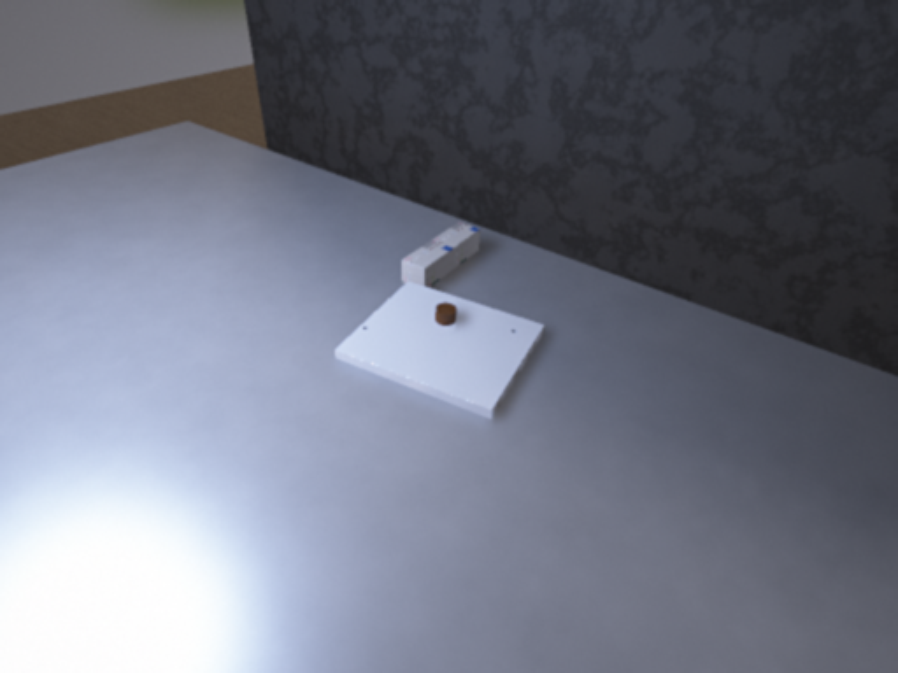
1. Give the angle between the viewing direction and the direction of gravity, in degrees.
Approximately 52 deg.
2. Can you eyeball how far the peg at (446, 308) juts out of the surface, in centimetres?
Approximately 1.7 cm.
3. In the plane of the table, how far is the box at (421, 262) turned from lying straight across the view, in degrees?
Approximately 56 deg.
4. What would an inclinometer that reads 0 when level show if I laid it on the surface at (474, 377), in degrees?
Approximately 0 deg.
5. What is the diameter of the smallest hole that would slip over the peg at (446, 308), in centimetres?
Approximately 2.6 cm.
